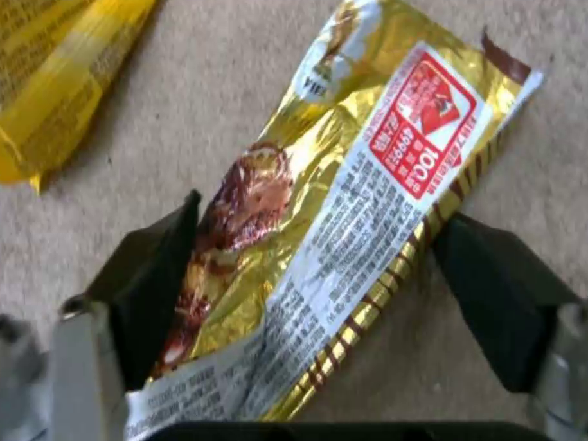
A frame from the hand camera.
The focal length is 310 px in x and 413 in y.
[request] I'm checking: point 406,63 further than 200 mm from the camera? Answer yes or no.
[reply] No
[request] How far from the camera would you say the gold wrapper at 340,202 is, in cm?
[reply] ~10.8 cm
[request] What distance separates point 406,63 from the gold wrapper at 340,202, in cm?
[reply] ~4.3 cm
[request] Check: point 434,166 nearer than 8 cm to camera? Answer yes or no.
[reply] No
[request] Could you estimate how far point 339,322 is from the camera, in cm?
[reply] ~10.2 cm
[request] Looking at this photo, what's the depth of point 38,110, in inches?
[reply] ~4.8 in
